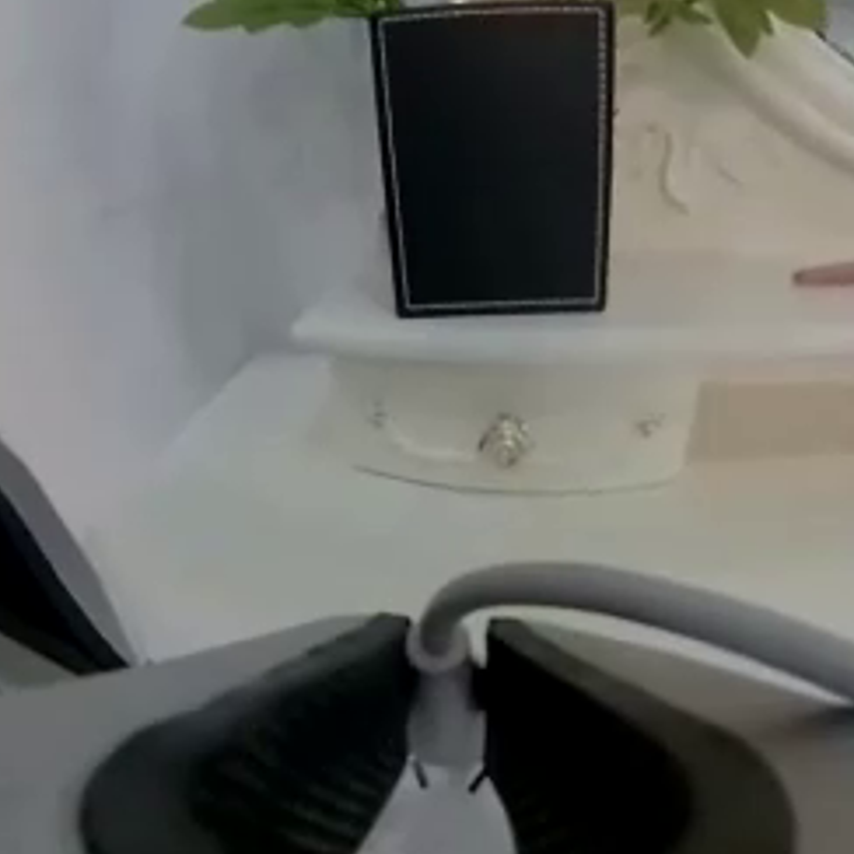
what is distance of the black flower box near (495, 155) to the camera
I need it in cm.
about 19cm

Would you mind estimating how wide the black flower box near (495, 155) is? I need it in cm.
about 9cm

